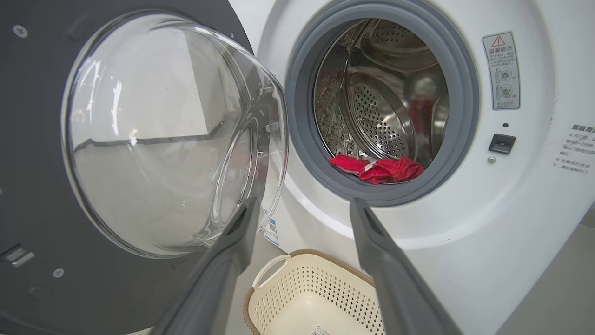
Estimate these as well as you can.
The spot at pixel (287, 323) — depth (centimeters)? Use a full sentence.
Looking through the camera, the spot at pixel (287, 323) is about 52.5 cm away.
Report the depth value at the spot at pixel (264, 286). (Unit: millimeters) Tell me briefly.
The depth of the spot at pixel (264, 286) is 487 mm.
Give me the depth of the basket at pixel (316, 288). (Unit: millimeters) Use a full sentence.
The camera sees the basket at pixel (316, 288) at a depth of 572 mm.
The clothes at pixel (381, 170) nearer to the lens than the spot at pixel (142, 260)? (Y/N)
N
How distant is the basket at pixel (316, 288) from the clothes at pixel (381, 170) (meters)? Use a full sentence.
As the crow flies, the clothes at pixel (381, 170) to the basket at pixel (316, 288) is 0.342 m.
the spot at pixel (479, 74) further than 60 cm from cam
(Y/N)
N
